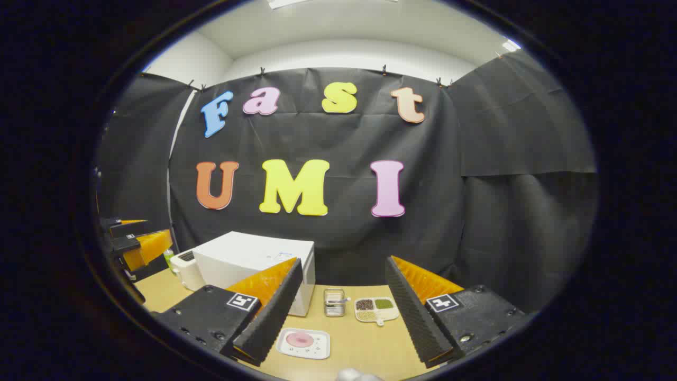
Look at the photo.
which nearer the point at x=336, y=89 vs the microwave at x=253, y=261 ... The microwave at x=253, y=261.
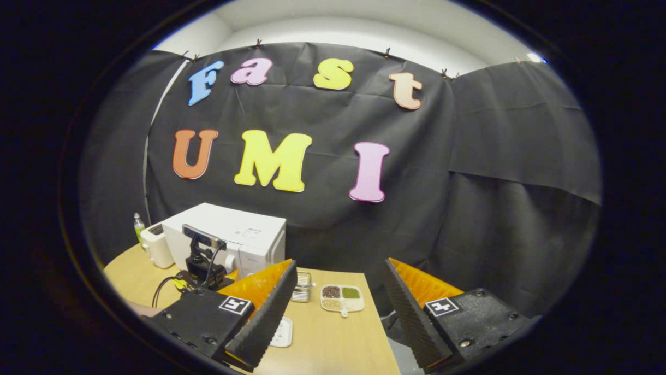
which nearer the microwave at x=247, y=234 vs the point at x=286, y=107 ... The microwave at x=247, y=234.
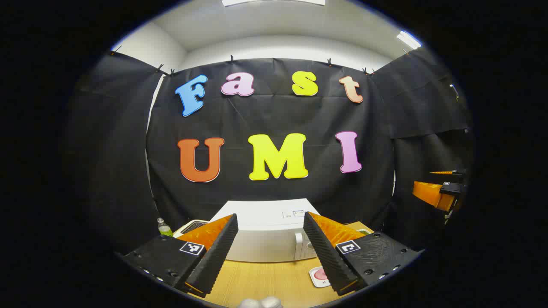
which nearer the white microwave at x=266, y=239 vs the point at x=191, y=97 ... The white microwave at x=266, y=239.
